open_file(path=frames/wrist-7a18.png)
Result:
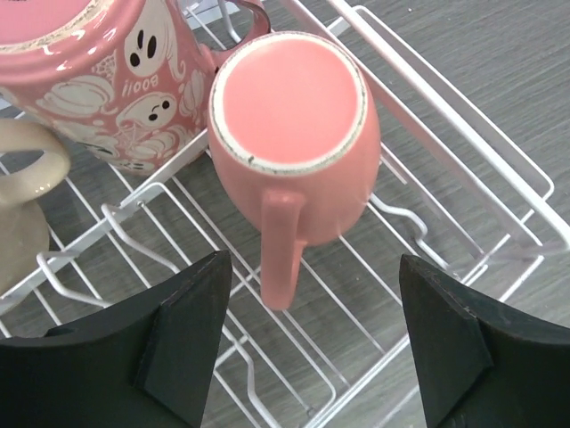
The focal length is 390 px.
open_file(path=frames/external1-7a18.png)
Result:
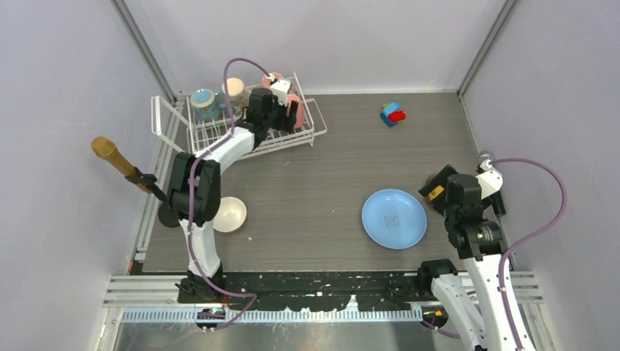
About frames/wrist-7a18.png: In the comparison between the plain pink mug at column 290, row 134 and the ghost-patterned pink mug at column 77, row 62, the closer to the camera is the plain pink mug.
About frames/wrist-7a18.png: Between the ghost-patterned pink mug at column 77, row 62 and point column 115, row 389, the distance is 118 mm.
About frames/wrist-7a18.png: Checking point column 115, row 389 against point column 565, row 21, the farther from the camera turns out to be point column 565, row 21.
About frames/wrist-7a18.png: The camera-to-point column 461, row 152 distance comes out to 277 mm.
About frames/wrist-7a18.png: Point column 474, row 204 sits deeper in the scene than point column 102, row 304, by 52 mm.
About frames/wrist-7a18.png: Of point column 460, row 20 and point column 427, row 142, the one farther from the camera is point column 460, row 20.
